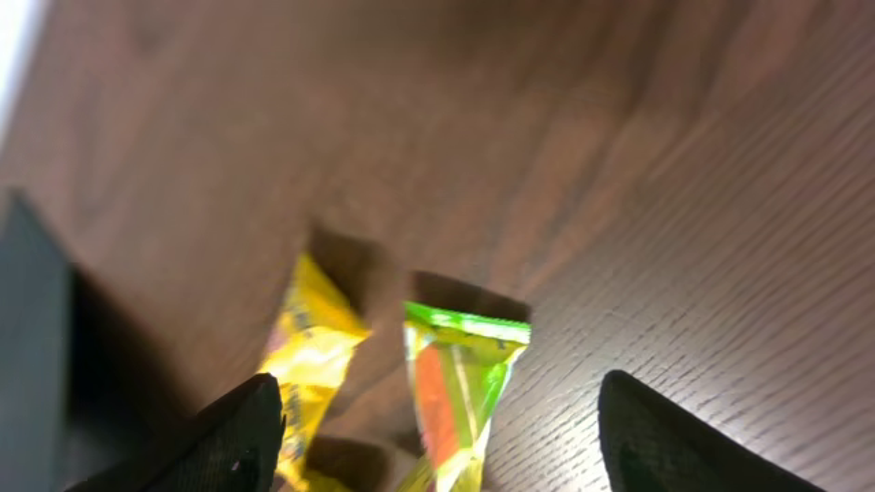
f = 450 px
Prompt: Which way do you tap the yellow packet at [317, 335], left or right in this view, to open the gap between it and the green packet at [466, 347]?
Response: left

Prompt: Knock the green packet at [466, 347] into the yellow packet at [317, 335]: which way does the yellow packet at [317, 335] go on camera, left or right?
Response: left

